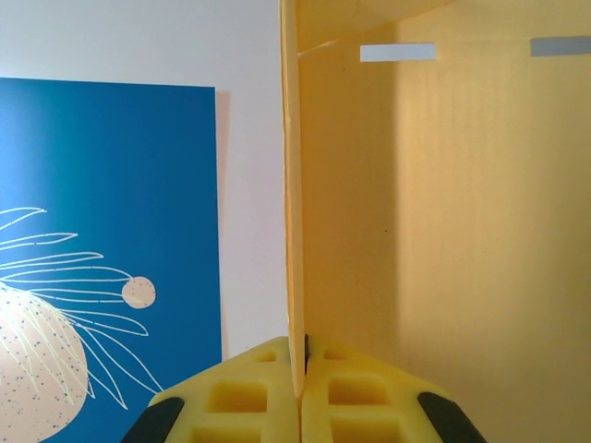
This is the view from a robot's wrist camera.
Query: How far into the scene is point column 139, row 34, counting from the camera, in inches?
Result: The camera is 15.2 in from point column 139, row 34.
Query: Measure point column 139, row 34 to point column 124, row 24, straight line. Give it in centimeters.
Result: I get 1.8 cm.
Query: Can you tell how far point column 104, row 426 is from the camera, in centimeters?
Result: 40.2 cm.
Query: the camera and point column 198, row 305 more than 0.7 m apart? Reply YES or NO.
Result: NO
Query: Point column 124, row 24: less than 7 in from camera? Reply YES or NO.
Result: NO
